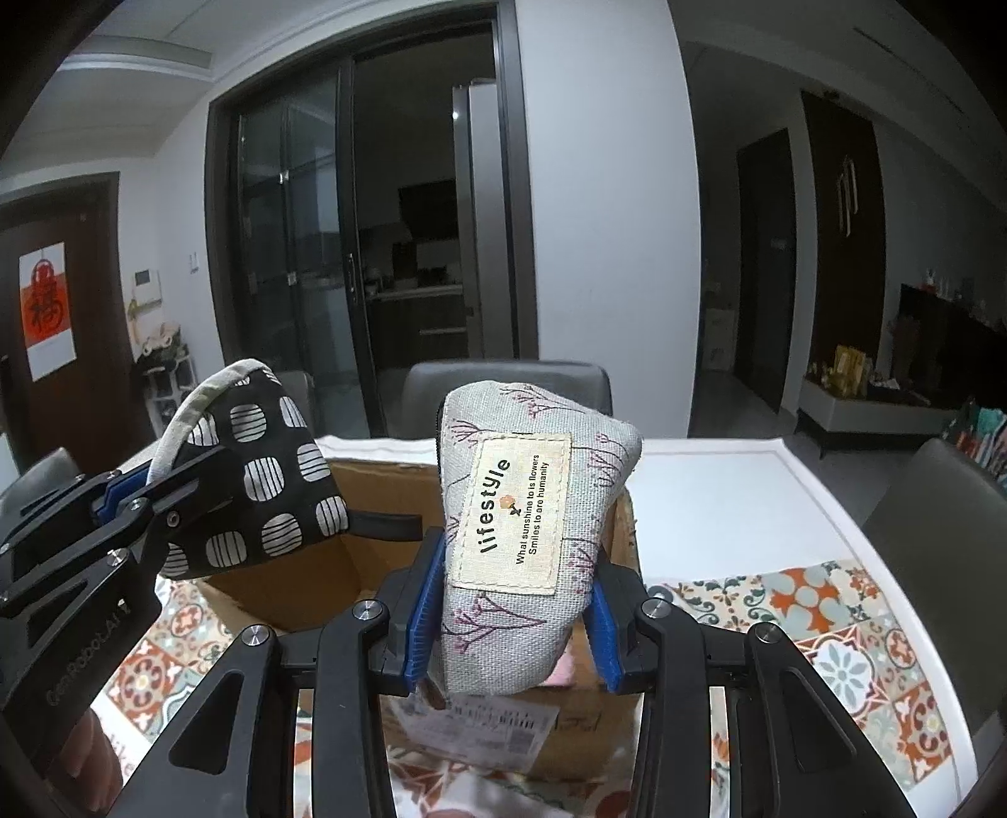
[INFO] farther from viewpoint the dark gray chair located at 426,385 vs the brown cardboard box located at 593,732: the dark gray chair
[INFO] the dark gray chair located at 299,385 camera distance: 70 centimeters
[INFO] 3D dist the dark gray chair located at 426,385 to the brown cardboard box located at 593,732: 61 centimeters
